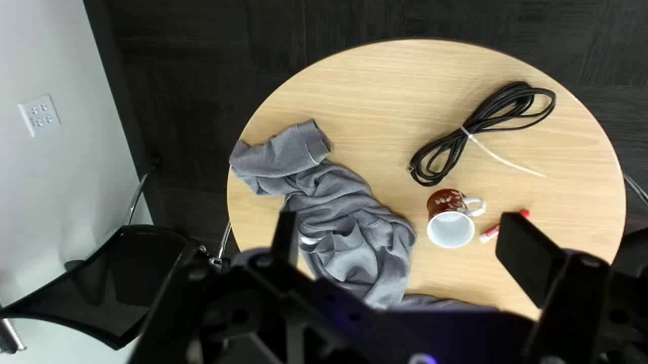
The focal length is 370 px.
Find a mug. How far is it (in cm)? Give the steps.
Position in the image: (451, 225)
Endpoints: (441, 246), (461, 192)
Size in pixels = √((461 - 441)² + (246 - 192)²) = 58 px
Physical size ≈ 12.3 cm
Depth = focal length × physical size / size in pixels = 370 × 12.3 / 58 = 78.5 cm
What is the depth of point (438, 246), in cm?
90.9
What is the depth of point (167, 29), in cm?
147.9
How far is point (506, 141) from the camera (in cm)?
74.7
